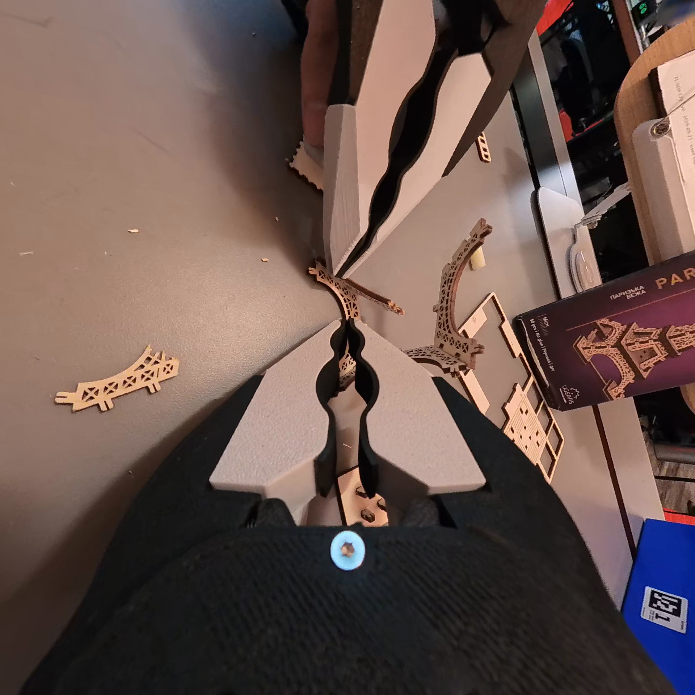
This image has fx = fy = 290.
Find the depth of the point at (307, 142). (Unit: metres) 0.142 metres.
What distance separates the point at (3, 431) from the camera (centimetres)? 8.2 centimetres.
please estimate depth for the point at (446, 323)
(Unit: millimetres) 136 millimetres.
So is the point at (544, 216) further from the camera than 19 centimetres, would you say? Yes.
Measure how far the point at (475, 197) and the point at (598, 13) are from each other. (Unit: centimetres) 180.5 centimetres.
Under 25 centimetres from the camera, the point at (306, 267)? Yes.
